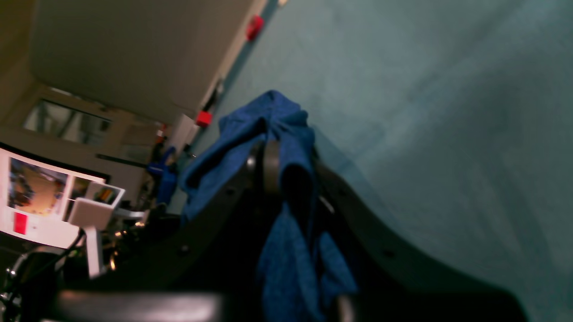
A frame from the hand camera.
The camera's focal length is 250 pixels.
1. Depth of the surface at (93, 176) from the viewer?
804 millimetres.
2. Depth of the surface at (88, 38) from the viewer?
643 millimetres.
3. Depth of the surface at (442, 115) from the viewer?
150 millimetres.
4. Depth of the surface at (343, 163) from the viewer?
202 millimetres.
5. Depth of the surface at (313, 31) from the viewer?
315 millimetres.
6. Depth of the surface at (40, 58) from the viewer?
663 millimetres.
